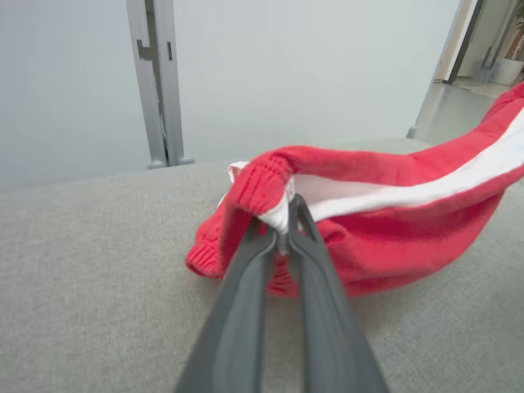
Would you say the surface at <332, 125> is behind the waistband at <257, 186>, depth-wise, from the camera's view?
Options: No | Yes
Yes

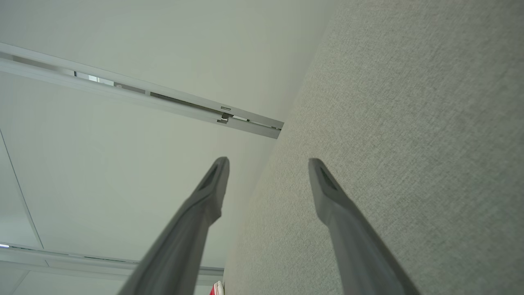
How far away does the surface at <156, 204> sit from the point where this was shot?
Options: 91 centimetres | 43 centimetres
91 centimetres

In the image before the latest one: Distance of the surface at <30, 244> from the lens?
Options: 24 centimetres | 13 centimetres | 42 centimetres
24 centimetres

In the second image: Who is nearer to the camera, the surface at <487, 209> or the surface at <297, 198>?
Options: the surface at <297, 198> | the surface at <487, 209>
the surface at <487, 209>

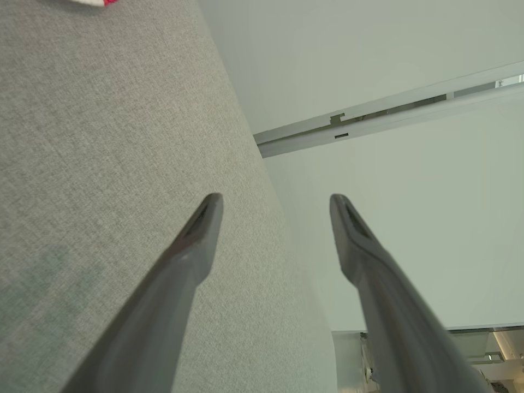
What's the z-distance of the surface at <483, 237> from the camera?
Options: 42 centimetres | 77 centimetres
77 centimetres

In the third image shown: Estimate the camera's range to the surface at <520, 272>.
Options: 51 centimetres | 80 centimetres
80 centimetres

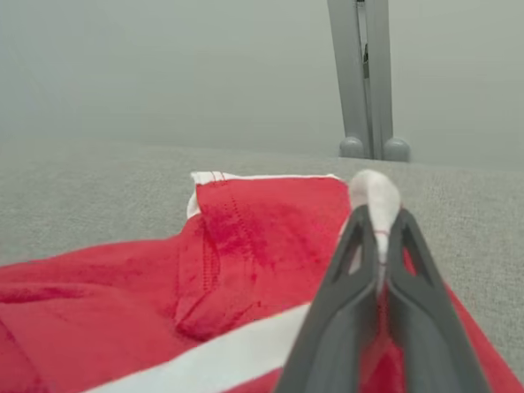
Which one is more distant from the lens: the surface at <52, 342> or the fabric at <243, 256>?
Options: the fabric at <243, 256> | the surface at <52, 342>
the fabric at <243, 256>

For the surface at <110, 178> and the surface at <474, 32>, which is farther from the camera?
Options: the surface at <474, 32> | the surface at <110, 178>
the surface at <474, 32>

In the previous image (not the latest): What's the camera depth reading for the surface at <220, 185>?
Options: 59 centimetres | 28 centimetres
28 centimetres

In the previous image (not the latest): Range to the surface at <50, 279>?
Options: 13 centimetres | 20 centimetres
13 centimetres

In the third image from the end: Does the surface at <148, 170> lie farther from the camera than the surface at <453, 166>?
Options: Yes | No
Yes

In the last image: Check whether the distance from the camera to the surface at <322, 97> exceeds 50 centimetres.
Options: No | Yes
Yes

